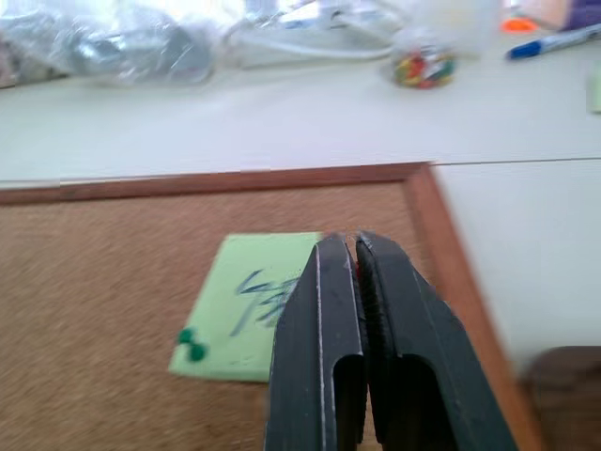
Comparing how far the spot at pixel (35, 383) and the tray located at (564, 398) are from the camera, the farther is the spot at pixel (35, 383).
Looking through the camera, the spot at pixel (63, 268) is about 7 inches away.
Of the spot at pixel (130, 17) and the spot at pixel (269, 270), the one with the larger depth is the spot at pixel (130, 17).
The distance from the tray located at (564, 398) to the spot at pixel (130, 17) is 19 inches.
